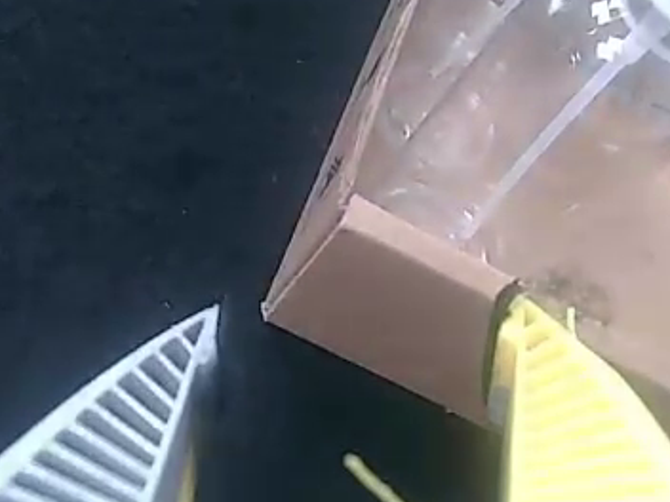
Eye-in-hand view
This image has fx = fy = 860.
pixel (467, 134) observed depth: 202 millimetres
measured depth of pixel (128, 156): 208 millimetres
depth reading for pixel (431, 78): 254 millimetres
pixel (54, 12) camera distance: 218 millimetres
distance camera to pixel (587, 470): 96 millimetres
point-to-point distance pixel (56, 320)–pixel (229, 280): 40 millimetres
